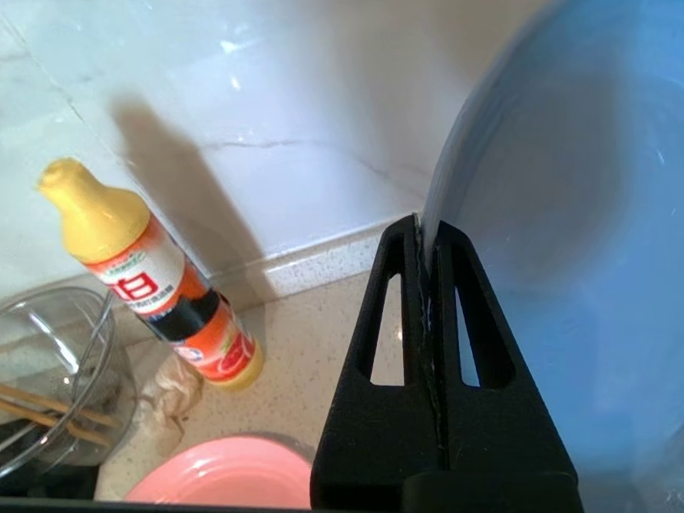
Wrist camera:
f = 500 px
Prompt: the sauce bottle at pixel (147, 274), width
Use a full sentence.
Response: The sauce bottle at pixel (147, 274) is approximately 5 cm in width.

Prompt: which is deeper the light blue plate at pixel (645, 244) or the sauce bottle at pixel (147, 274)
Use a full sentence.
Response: Comparing the sauce bottle at pixel (147, 274) and the light blue plate at pixel (645, 244), the more distant object is the sauce bottle.

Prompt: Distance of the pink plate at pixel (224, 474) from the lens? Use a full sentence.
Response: The photo places the pink plate at pixel (224, 474) at a depth of 39 cm.

